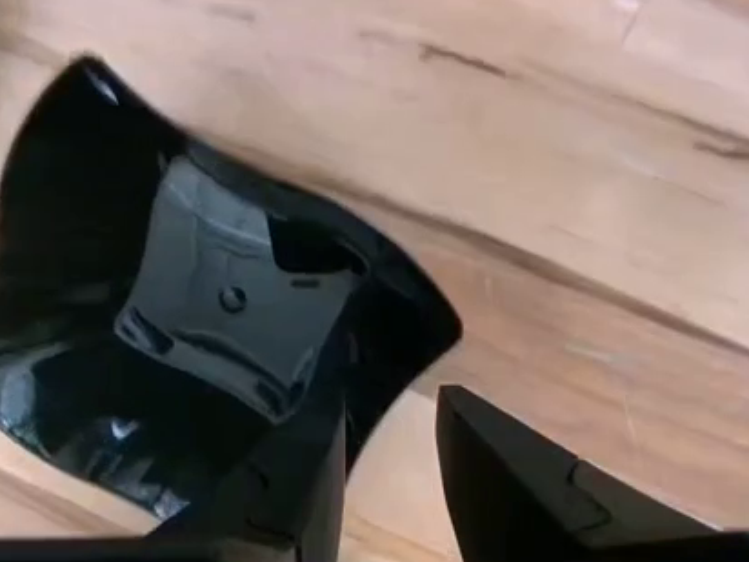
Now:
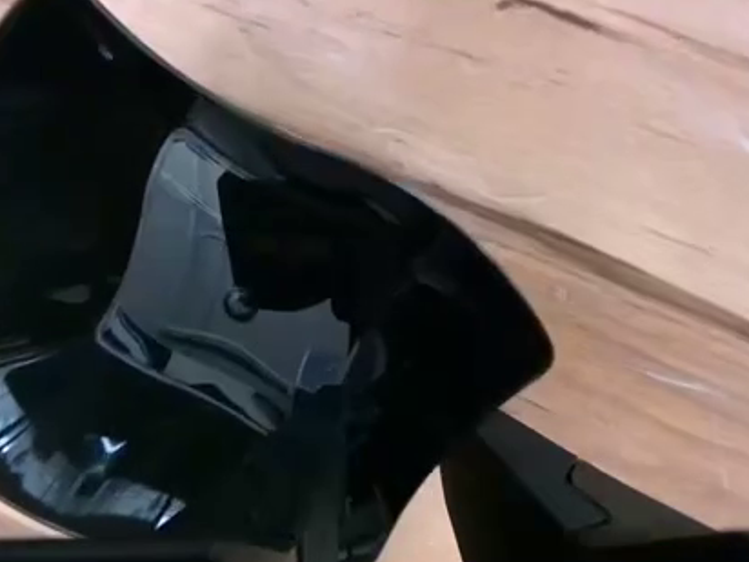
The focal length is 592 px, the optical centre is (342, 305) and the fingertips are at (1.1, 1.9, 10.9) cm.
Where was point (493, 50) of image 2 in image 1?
[420, 90]
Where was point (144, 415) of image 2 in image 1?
[155, 395]
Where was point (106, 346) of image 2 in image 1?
[123, 337]
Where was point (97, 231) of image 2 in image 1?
[114, 242]
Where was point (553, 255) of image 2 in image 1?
[482, 253]
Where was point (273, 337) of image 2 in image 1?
[258, 328]
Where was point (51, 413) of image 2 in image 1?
[79, 394]
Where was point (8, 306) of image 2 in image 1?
[48, 305]
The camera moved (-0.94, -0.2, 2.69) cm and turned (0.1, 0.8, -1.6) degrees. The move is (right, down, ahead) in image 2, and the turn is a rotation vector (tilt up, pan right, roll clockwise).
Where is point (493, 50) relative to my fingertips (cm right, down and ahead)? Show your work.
Same point in image 1: (420, 90)
Lens distortion: small
With the camera's turn undone = (420, 90) rotated by (-0.1, -0.8, 1.6) degrees = (417, 94)
Parallax in x = 417 - 493 = -76 px
Pixels from centre = 417 - 342 = 75 px
Depth = (focal length · move right - pixels from centre · move ahead) / parallax = (592 · (-0.94) - 75 · 2.69) / (-76) = (-556.48 - 201.75) / (-76) = -758.23 / (-76) = 10.0 cm
Right of the camera = (x - centre x) · depth / focal length = (493 - 342) · 10.0 / 592 = 2.6 cm
Down from the camera = (y - centre y) · depth / focal length = (50 - 305) · 10.0 / 592 = -4.3 cm
From the fingertips = (right, down, depth) - fingertips = (2.6, -4.3, 10.0) - (1.1, 1.9, 10.9) = (1.5, -6.2, -0.9) cm
Would the fingertips close on that exact spot? no
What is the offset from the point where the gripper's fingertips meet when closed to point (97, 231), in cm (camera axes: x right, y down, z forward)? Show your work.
Same point in image 1: (114, 242)
Lens distortion: small
With the camera's turn undone = (114, 242) rotated by (-0.1, -0.8, 1.6) degrees = (106, 236)
Parallax in x = 106 - 97 = 9 px, too small to triangulate
Depth ≈ 11.0 cm
Right of the camera = (x - centre x) · depth / focal length = (97 - 342) · 11.0 / 592 = -4.6 cm
Down from the camera = (y - centre y) · depth / focal length = (231 - 305) · 11.0 / 592 = -1.4 cm
From the fingertips = (right, down, depth) - fingertips = (-4.6, -1.4, 11.0) - (1.1, 1.9, 10.9) = (-5.7, -3.3, 0.1) cm
Would the fingertips close on that exact spot? no
